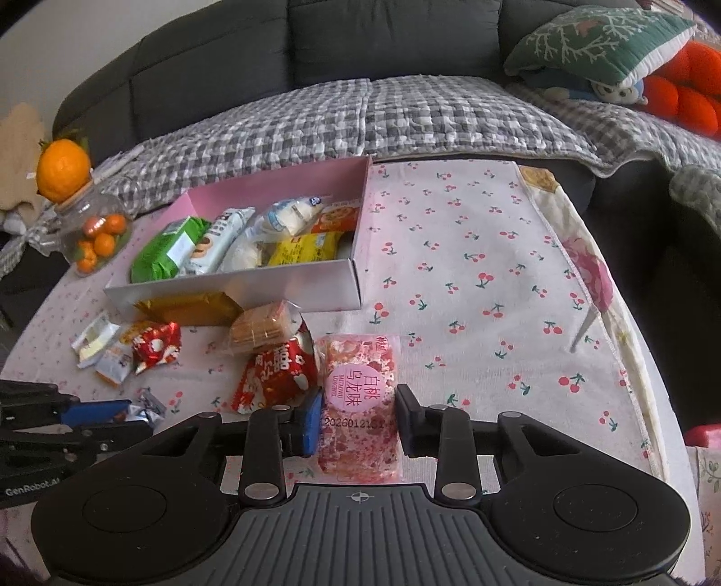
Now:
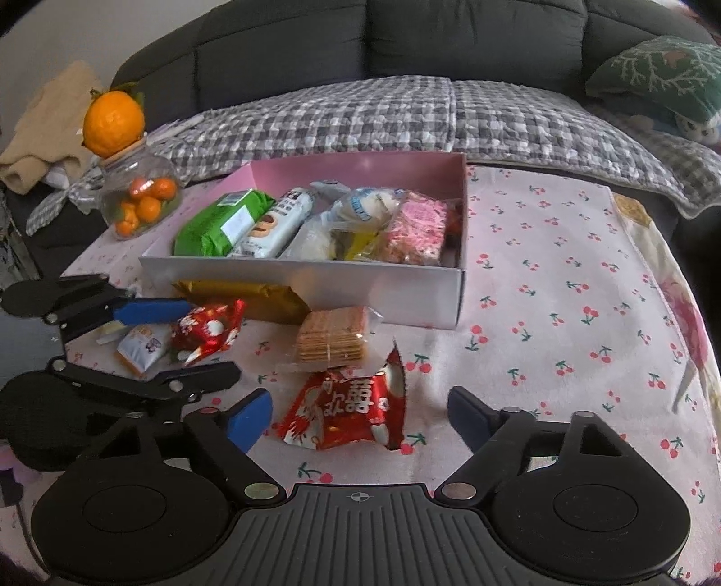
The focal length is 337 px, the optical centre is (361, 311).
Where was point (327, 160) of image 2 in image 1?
[252, 180]
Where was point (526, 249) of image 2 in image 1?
[428, 232]
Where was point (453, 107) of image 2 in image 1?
[363, 111]
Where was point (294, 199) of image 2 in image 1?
[226, 219]
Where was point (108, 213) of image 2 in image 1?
[68, 254]
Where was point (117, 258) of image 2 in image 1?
[82, 294]
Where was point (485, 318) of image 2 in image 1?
[387, 296]
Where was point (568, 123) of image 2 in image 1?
[473, 108]
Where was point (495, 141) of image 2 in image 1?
[402, 137]
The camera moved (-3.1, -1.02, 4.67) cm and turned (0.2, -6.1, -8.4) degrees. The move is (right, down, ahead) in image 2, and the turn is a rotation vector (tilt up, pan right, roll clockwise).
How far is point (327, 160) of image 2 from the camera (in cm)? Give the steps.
Match in image 1: (252, 180)
Lens distortion: too large to triangulate
Depth by eye: about 33.8 cm
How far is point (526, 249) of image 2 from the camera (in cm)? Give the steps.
Match in image 1: (428, 232)
Lens distortion: too large to triangulate
Depth by eye: about 24.8 cm
